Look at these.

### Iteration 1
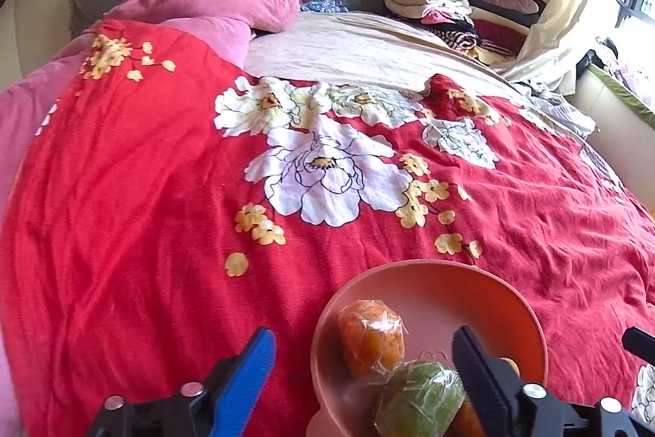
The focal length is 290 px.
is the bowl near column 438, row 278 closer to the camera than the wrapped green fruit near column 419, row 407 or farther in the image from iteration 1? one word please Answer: Farther.
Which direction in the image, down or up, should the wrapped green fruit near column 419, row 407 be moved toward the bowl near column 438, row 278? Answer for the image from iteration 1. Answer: Up.

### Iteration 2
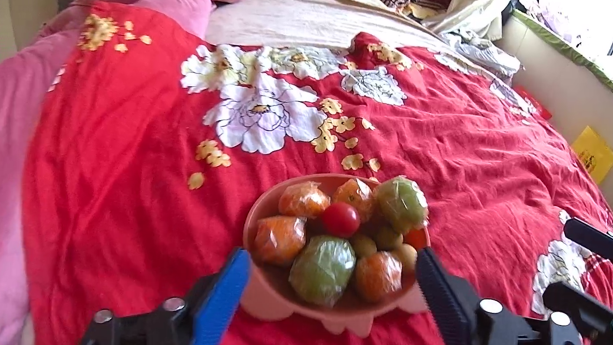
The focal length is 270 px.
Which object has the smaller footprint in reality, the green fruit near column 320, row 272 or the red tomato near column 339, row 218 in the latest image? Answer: The red tomato.
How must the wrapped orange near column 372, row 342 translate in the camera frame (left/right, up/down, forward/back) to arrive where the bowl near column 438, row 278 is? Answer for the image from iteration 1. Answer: Right by 0.047 metres, then up by 0.029 metres, then forward by 0.050 metres.
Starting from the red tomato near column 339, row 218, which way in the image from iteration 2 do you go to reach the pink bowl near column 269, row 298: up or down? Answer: Down.
